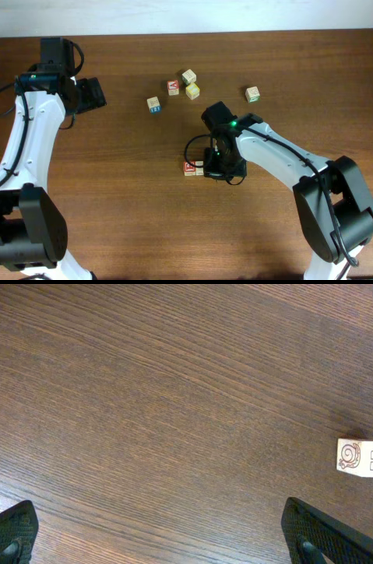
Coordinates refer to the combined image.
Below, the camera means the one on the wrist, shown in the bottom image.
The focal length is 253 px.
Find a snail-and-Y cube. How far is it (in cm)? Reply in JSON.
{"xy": [367, 457], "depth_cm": 21.0}
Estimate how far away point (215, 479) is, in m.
0.242
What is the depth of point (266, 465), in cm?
24.1
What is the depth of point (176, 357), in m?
0.240
